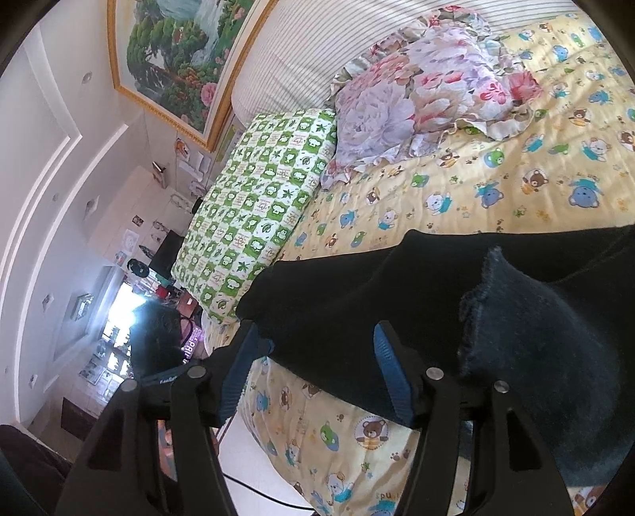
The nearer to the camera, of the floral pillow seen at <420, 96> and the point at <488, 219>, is the point at <488, 219>.
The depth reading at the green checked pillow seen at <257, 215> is 536 millimetres.
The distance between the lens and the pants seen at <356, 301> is 226 millimetres.
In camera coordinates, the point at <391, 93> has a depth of 315 millimetres.
